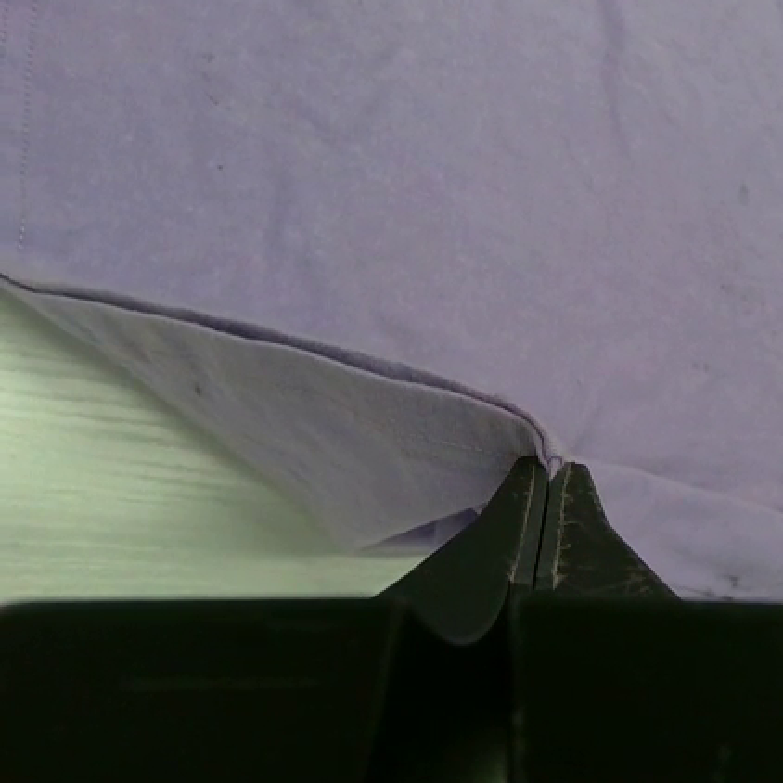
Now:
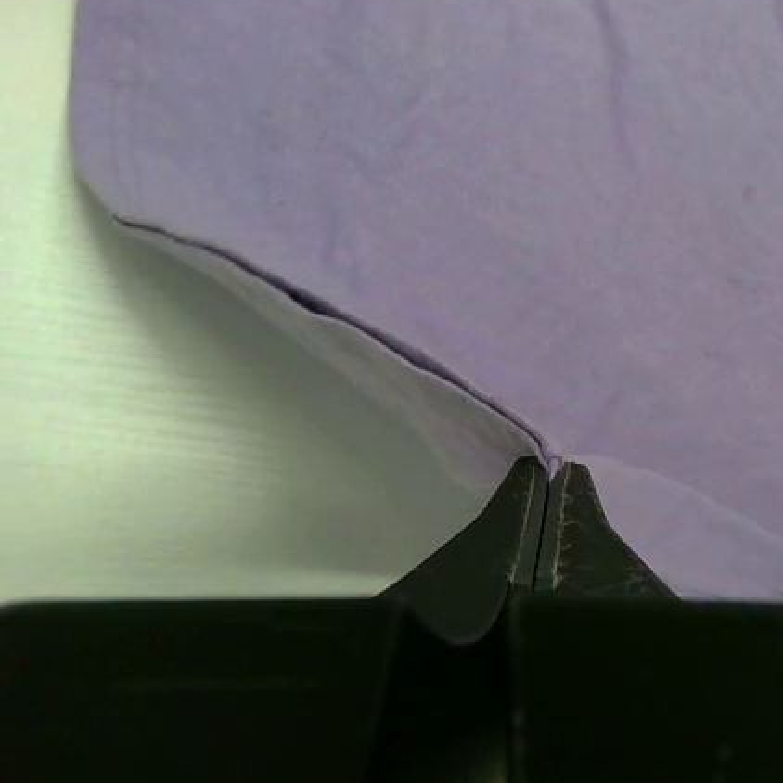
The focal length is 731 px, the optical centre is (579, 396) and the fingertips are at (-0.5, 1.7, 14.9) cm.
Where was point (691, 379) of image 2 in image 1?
[678, 392]
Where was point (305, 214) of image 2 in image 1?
[249, 182]
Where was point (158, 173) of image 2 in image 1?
[64, 122]
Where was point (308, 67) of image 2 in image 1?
[262, 6]
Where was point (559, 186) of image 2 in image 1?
[546, 170]
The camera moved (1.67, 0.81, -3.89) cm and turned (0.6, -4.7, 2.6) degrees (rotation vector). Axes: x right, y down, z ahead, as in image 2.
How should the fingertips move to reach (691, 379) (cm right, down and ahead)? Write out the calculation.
In image 1: (678, 392)
Lens distortion: small
With the camera's turn undone = (678, 392) rotated by (-0.6, 4.7, -2.6) degrees = (740, 394)
Parallax in x = 740 − 691 = 49 px
Pixels from centre = 740 − 579 = 161 px
Depth = (focal length × move right − pixels from centre × move ahead) ÷ parallax = (731 × 1.67 − 161 × (-3.89)) ÷ 49 = (1220.77 − (-626.29)) ÷ 49 = 1847.06 ÷ 49 = 37.7 cm
Right of the camera = (x − centre x) × depth ÷ focal length = (691 − 579) × 37.7 ÷ 731 = 5.8 cm
Down from the camera = (y − centre y) × depth ÷ focal length = (379 − 396) × 37.7 ÷ 731 = -0.9 cm
From the fingertips = (right, down, depth) − fingertips = (5.8, -0.9, 37.7) − (-0.5, 1.7, 14.9) = (6.3, -2.6, 22.8) cm
If I closed now, would that point be between the fingertips? no
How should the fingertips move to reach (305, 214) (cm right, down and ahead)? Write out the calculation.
In image 1: (249, 182)
Lens distortion: small
With the camera's turn undone = (249, 182) rotated by (-0.6, 4.7, -2.6) degrees = (311, 210)
Parallax in x = 311 − 305 = 6 px, too small to triangulate
Depth by eye ≈ 28.9 cm
Right of the camera = (x − centre x) × depth ÷ focal length = (305 − 579) × 28.9 ÷ 731 = -10.8 cm
Down from the camera = (y − centre y) × depth ÷ focal length = (214 − 396) × 28.9 ÷ 731 = -7.2 cm
From the fingertips = (right, down, depth) − fingertips = (-10.8, -7.2, 28.9) − (-0.5, 1.7, 14.9) = (-10.3, -8.9, 14.0) cm
If I closed now, would that point be between the fingertips? no
